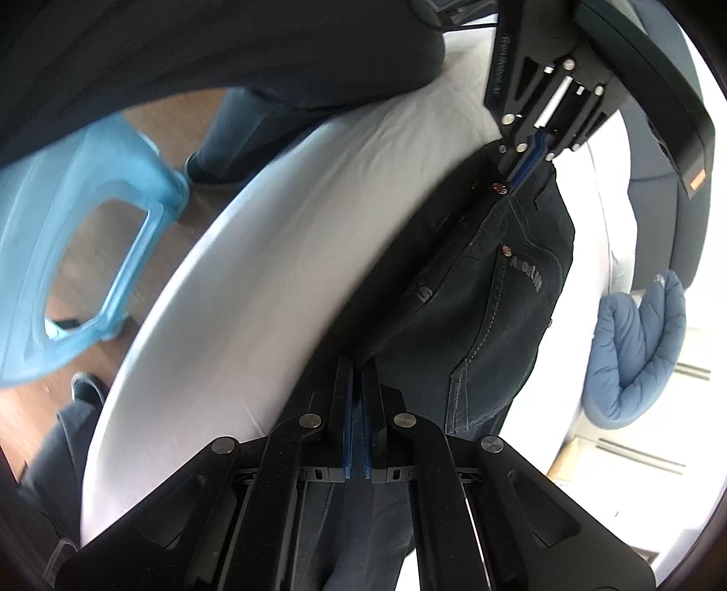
Q: Of the two, the surface at x=224, y=498 and the surface at x=396, y=157, which is closest to the camera?
A: The surface at x=224, y=498.
Q: How much distance lies between the surface at x=505, y=260 and the surface at x=396, y=157, point to point? Round it. Write numbers in words.
A: Ten centimetres.
Q: What is the Euclidean distance between the surface at x=471, y=107 and the surface at x=409, y=160? Round it. Write numbers in words.
A: Eleven centimetres.
Q: distance the surface at x=453, y=307 and the surface at x=224, y=498
Round it. Write numbers in words.
A: Thirteen centimetres.
Q: What's the distance to the surface at x=505, y=260 from the camera position? Round it. Write numbers in words.
A: Sixteen centimetres.
Q: Need depth of the surface at x=377, y=437 from the camera. Round it. Write numbers in words.
A: Seven centimetres.
Q: please estimate depth for the surface at x=453, y=307
Round it. Write numbers in words.
A: Fourteen centimetres.
Q: From the camera, how far is the surface at x=471, y=107? Round it. Write numbers in words.
A: Twenty centimetres.
